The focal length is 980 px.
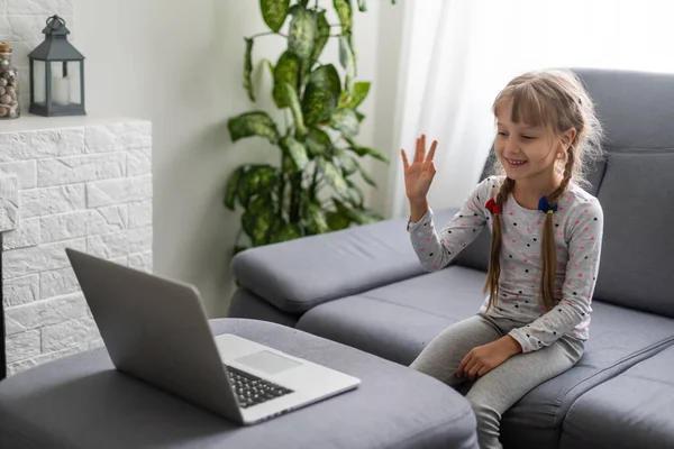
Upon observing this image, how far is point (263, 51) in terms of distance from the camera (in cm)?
322

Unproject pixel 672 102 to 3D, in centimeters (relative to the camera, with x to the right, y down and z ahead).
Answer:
(85, -31, 248)

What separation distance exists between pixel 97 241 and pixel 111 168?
0.20 metres

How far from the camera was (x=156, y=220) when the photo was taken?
3.07 m

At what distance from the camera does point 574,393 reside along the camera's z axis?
74.3 inches

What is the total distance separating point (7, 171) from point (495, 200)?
1.19m

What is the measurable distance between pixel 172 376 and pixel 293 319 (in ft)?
2.66

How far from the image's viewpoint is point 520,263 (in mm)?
2059

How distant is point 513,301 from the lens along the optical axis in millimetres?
2066

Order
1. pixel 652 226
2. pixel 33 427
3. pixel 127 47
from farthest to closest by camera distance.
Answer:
pixel 127 47
pixel 652 226
pixel 33 427

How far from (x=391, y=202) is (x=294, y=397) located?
200 centimetres

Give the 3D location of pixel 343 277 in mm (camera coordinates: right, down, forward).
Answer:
(16, 135, 2492)

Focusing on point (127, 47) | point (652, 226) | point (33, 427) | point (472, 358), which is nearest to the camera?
point (33, 427)

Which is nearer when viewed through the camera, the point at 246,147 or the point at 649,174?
the point at 649,174

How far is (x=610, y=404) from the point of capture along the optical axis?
1829 mm

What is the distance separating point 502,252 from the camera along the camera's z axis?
209 cm

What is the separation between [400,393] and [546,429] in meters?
0.36

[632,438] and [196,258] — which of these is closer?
[632,438]

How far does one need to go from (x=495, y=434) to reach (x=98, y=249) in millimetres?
1276

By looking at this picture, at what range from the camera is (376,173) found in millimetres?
3734

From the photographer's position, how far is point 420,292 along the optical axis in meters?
2.49

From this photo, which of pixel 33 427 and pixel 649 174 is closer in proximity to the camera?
pixel 33 427

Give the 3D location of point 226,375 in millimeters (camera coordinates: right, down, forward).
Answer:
(-168, 229, 1489)
